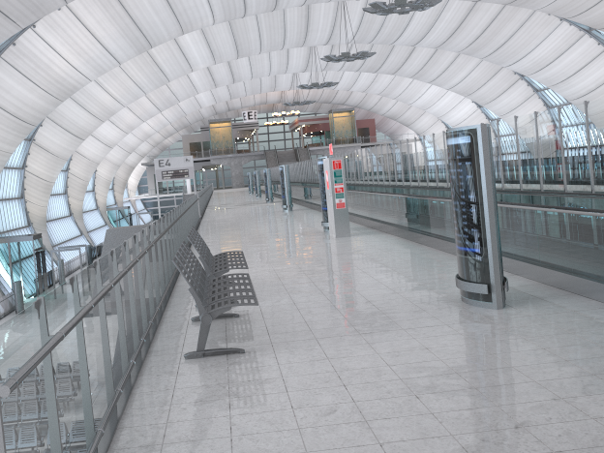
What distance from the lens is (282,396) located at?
614cm

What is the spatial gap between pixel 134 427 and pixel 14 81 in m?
43.0

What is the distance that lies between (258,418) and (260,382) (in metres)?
0.95

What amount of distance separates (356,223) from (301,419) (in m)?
18.4

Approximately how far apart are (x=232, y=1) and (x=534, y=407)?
4507 centimetres

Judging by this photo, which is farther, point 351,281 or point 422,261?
point 422,261

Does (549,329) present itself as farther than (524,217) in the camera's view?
No

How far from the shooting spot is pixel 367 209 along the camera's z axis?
22.5 m

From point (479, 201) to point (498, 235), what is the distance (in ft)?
1.32

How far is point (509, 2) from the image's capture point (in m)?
53.3

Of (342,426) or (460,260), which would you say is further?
(460,260)

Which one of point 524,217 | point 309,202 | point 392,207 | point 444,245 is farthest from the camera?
point 309,202

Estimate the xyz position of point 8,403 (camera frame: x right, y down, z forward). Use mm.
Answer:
(-1185, 711, 3499)

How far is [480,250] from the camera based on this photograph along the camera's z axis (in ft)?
29.0

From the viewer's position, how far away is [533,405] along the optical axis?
541 cm

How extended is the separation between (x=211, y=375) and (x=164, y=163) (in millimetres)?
28150

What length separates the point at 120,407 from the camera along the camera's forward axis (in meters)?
6.14

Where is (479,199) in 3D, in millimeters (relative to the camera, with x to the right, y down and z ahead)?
(1809, -274, 8772)

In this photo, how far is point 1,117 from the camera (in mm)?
46559

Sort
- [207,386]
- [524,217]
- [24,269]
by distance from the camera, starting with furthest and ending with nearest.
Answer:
[24,269]
[524,217]
[207,386]

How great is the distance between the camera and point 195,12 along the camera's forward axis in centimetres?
4778

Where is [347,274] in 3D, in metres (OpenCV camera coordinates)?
(0.66, 0.70, 12.69)

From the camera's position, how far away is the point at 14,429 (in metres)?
3.56
